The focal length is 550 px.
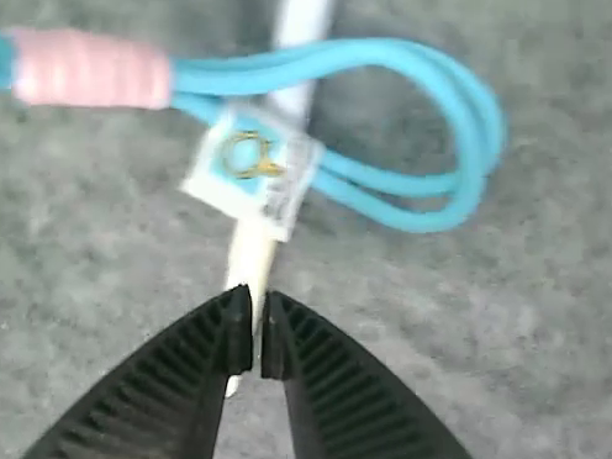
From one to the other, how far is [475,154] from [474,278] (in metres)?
0.04

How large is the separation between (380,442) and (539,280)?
0.11 metres

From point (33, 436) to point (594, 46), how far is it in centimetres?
21.7

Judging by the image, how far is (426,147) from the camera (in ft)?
0.53

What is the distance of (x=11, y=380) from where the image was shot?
0.617 feet

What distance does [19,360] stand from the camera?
7.30 inches

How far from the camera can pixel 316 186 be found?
161 millimetres

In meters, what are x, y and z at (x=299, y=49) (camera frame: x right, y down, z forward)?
(-0.002, -0.046, 0.140)

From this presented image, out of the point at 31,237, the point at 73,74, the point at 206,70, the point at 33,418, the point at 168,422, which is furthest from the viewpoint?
the point at 33,418

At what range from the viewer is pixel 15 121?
0.16 m

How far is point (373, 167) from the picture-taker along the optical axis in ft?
0.53

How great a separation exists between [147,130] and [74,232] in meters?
0.04

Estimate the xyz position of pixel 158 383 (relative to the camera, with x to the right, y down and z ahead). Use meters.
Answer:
(-0.026, 0.027, 0.097)

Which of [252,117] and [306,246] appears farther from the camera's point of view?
[306,246]

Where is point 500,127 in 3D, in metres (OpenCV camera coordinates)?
(0.054, -0.029, 0.156)

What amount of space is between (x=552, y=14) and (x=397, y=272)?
3.31 inches

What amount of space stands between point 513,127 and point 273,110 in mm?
69

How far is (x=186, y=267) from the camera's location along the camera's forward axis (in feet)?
0.57

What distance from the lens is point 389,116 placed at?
0.520 feet

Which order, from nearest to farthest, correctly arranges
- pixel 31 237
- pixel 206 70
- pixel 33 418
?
pixel 206 70 → pixel 31 237 → pixel 33 418

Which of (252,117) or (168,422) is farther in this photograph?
(252,117)

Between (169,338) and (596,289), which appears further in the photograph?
(596,289)

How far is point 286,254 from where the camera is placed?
0.17 metres
